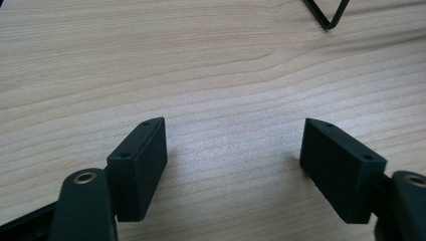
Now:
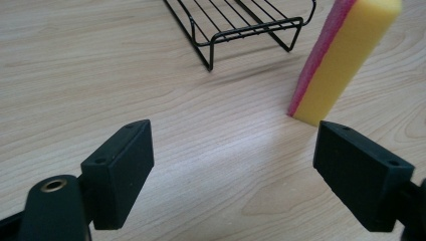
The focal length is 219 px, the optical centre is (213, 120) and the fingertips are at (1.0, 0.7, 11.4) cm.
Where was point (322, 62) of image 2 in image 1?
out of view
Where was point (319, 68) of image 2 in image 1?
out of view
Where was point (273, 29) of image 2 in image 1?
out of view
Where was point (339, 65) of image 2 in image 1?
out of view
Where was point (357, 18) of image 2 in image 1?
out of view
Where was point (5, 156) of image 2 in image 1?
[36, 118]
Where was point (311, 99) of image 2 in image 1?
out of view
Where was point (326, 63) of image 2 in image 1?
out of view
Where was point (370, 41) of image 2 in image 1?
out of view
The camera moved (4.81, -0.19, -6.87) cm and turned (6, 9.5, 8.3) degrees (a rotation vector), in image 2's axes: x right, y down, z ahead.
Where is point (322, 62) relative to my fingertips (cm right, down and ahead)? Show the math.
Match in image 1: out of view, so can't triangulate
Depth ≈ 15.3 cm
Right of the camera = (x - centre x) * depth / focal length = (322 - 213) * 15.3 / 219 = 7.6 cm
Down from the camera = (y - centre y) * depth / focal length = (62 - 120) * 15.3 / 219 = -4.1 cm
From the fingertips = (right, down, depth) - fingertips = (7.6, -4.1, 15.3) - (1.0, 0.7, 11.4) = (6.6, -4.8, 3.9) cm
Would the fingertips close on that exact spot? no
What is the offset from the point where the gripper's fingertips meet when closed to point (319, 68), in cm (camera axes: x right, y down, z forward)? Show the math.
Match in image 1: out of view, so can't triangulate
Depth ≈ 15.7 cm
Right of the camera = (x - centre x) * depth / focal length = (319 - 213) * 15.7 / 219 = 7.6 cm
Down from the camera = (y - centre y) * depth / focal length = (68 - 120) * 15.7 / 219 = -3.7 cm
From the fingertips = (right, down, depth) - fingertips = (7.6, -3.7, 15.7) - (1.0, 0.7, 11.4) = (6.6, -4.4, 4.3) cm
Would the fingertips close on that exact spot? no
